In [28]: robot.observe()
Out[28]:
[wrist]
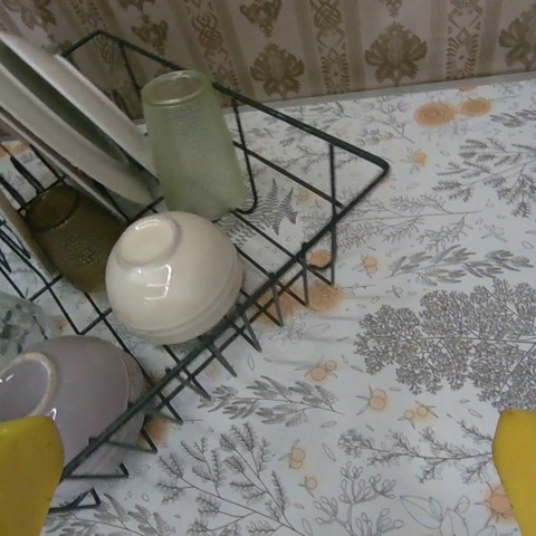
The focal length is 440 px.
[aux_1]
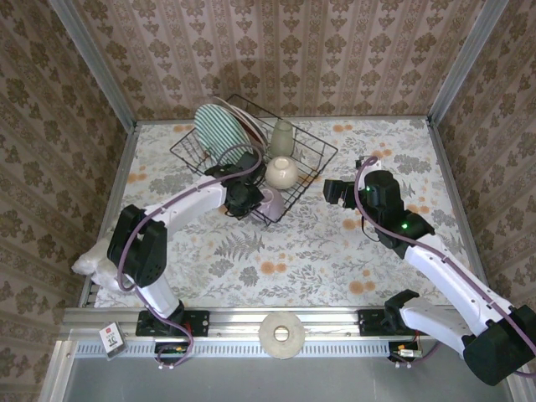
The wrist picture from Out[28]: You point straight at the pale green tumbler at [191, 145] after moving 65 mm left and 12 mm up.
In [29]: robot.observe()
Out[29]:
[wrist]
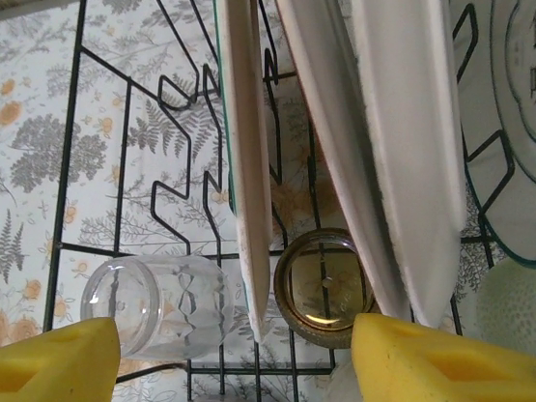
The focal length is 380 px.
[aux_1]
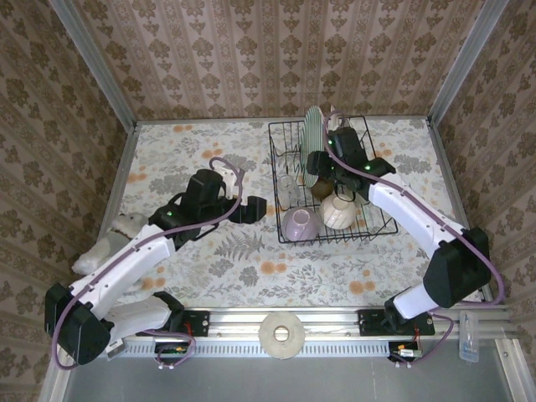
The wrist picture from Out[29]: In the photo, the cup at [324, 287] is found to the right of the gripper.
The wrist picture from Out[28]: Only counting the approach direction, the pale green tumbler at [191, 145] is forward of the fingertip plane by 295 mm.
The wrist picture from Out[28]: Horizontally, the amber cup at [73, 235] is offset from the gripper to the left.
